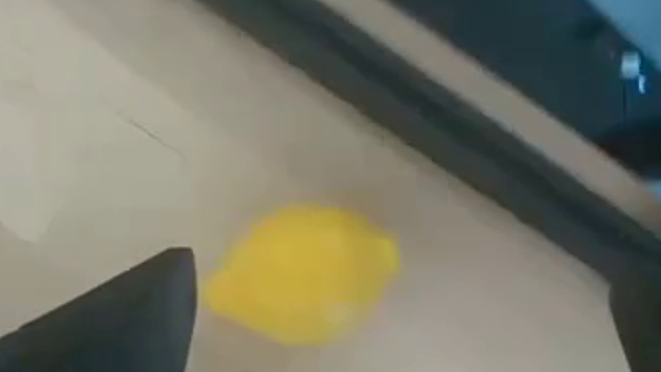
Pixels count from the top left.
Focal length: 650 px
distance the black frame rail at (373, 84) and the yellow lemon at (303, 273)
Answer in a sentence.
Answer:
The yellow lemon lies at a distance from the black frame rail of about 2.7 inches.
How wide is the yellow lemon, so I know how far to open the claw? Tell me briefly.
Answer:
The yellow lemon measures 2.0 inches across.
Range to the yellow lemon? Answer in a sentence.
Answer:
Relative to the camera, the yellow lemon sits at a depth of 8.9 inches.
